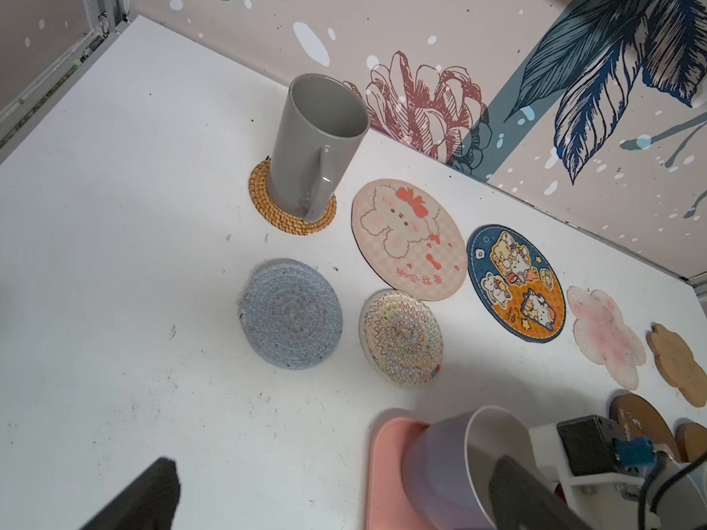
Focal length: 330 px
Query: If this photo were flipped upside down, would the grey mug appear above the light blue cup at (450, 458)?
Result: no
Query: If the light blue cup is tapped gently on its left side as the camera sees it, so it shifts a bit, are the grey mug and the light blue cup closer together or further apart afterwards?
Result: further apart
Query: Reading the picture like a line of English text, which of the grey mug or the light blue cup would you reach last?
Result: the light blue cup
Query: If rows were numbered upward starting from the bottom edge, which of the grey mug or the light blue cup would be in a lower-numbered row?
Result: the light blue cup
